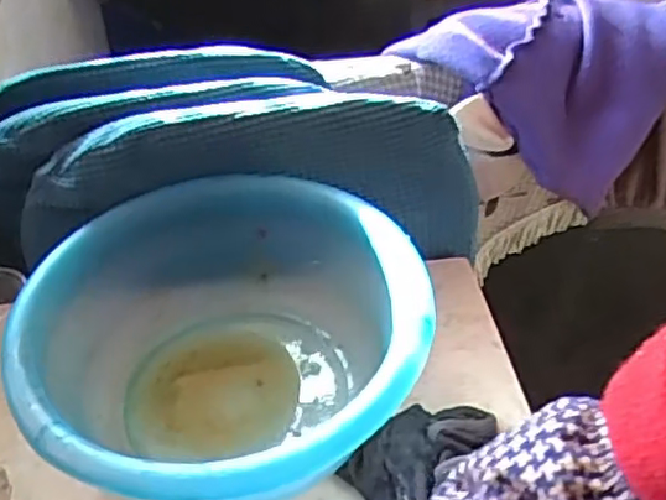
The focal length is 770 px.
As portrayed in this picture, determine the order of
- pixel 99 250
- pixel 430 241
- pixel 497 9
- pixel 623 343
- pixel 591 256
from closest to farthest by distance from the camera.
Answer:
pixel 99 250 < pixel 430 241 < pixel 497 9 < pixel 591 256 < pixel 623 343

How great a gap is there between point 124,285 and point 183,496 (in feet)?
0.81

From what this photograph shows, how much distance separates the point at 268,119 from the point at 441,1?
1860 mm

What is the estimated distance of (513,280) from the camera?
1.08 m

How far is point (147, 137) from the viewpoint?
66.7 centimetres

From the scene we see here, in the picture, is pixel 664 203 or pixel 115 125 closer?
pixel 115 125

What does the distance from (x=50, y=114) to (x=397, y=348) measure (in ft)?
1.29

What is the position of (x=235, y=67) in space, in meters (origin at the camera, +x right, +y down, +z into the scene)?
(-0.094, -0.176, 0.738)

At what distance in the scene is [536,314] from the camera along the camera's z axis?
1144 mm

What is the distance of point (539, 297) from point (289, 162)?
1.830 feet

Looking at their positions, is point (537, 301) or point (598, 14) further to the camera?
point (537, 301)

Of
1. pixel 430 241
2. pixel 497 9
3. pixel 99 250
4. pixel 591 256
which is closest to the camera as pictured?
pixel 99 250

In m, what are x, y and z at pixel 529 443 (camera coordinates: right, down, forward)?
(0.081, 0.080, 0.329)

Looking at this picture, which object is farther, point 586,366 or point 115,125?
point 586,366

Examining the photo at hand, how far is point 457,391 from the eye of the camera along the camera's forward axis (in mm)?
655

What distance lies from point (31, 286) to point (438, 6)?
201.0 cm

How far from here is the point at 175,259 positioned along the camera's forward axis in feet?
2.24

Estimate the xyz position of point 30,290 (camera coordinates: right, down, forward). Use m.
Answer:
(-0.233, 0.031, 0.581)

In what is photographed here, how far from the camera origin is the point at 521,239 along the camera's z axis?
3.392 feet

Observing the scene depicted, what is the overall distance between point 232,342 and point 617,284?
26.29 inches

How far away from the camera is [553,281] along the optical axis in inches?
43.45

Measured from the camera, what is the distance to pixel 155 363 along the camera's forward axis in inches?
26.08

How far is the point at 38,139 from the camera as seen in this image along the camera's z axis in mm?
686
